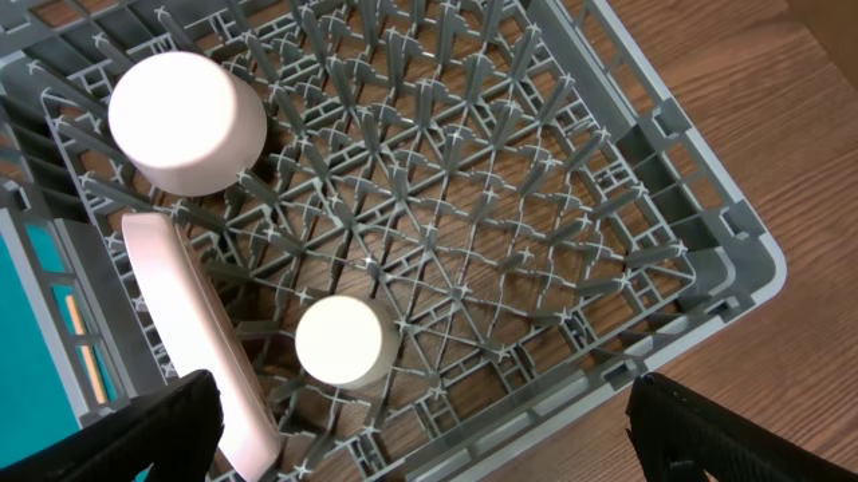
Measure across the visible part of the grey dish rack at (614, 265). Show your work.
Actual size ≈ 55.4 cm
Edges: (58, 240), (772, 240)
Size in the image = 772 - 58 = 714 px
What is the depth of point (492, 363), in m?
0.39
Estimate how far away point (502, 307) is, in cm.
39.2
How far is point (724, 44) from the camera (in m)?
0.46
